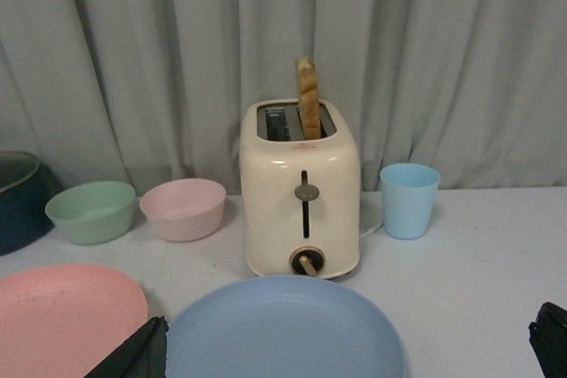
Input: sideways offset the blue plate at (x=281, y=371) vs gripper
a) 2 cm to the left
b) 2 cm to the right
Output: a
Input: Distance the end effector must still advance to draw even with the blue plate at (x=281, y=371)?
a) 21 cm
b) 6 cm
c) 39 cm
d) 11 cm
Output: a
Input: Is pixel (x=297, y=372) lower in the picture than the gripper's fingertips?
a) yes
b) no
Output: a
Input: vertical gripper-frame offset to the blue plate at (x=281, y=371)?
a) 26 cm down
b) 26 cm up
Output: a
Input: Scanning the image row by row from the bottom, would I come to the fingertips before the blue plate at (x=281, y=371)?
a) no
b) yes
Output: a
